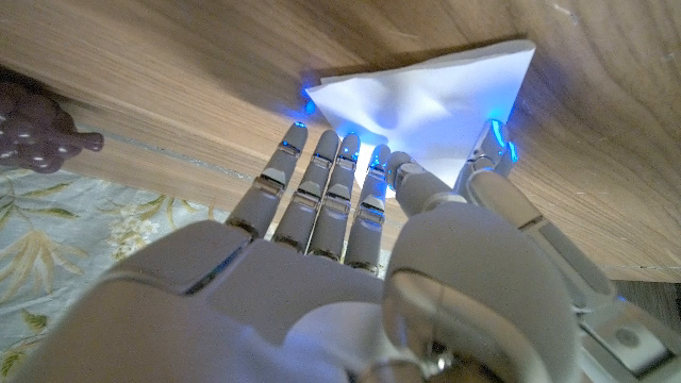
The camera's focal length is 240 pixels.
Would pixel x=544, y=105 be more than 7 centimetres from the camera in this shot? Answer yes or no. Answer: Yes.
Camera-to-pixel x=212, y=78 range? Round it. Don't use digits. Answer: Fifteen centimetres.
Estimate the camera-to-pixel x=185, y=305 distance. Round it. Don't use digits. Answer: Five centimetres.
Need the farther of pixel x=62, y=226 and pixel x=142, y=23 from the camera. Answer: Pixel x=62, y=226.
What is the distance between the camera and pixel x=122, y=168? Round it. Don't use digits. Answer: Thirty-five centimetres.
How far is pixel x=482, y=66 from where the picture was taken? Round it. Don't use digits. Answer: Eleven centimetres.
